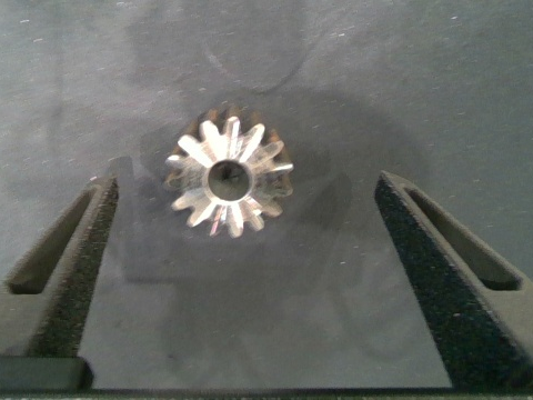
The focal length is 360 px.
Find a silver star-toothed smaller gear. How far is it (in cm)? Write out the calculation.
Position in the image: (232, 167)
Edges: (192, 210), (276, 131)
Apparent size = sqrt((276 - 192)**2 + (210 - 131)**2) = 115 px
True size ~ 4.2 cm
Depth = focal length * true size / apparent size = 360 * 4.2 / 115 = 13.1 cm
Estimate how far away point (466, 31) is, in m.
0.120
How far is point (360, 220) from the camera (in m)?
0.149
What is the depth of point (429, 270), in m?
0.093
